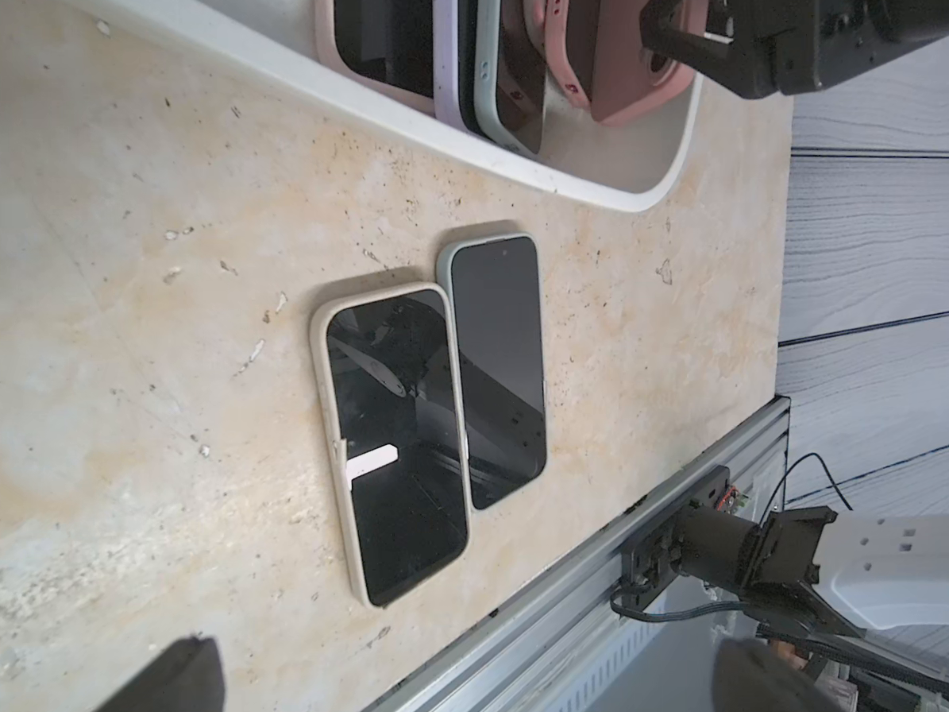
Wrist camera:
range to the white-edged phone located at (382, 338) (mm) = 249
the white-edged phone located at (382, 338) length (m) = 0.15
